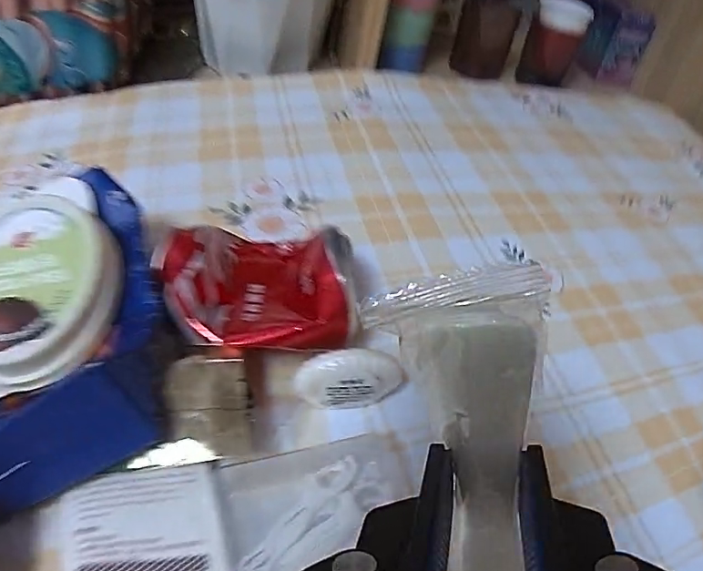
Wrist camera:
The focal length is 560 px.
The checked worktop @ (668,276) or the round lidded tub @ (35,294): which one is farther away from the camera?
A. the checked worktop
B. the round lidded tub
-> A
What's the depth of the barcode @ (145,535) in this frame?
A. 27.9 cm
B. 19.9 cm
-> B
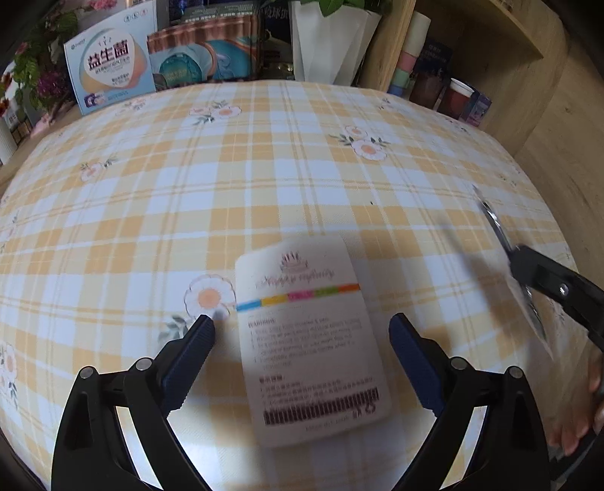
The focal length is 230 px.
The white printed card @ (310,340) or the surface at (189,241): which one is farther away from the camera?
A. the surface at (189,241)
B. the white printed card @ (310,340)
-> A
What's the depth of the surface at (235,238) in this frame?
A. 22.4 cm
B. 14.8 cm
C. 9.9 cm
D. 33.7 cm
-> B
